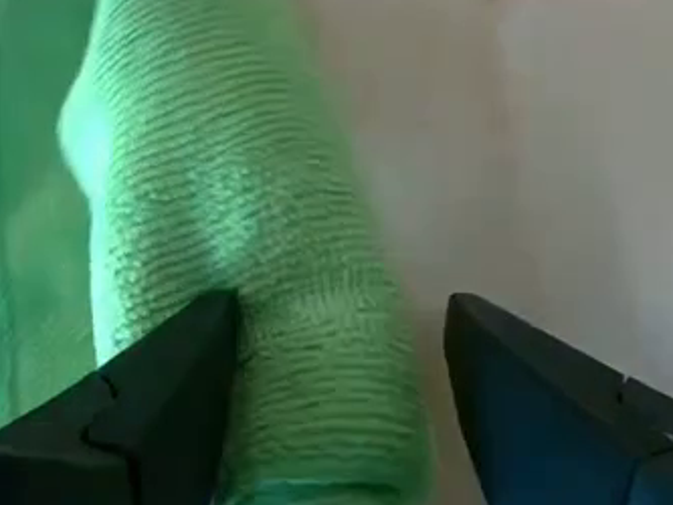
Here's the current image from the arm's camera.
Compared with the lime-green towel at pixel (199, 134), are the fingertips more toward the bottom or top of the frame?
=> bottom
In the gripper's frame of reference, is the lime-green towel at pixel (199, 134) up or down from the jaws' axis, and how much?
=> up by 2.9 centimetres
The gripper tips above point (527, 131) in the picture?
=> no
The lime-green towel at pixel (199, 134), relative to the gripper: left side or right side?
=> left
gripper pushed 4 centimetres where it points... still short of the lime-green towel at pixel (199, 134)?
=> no
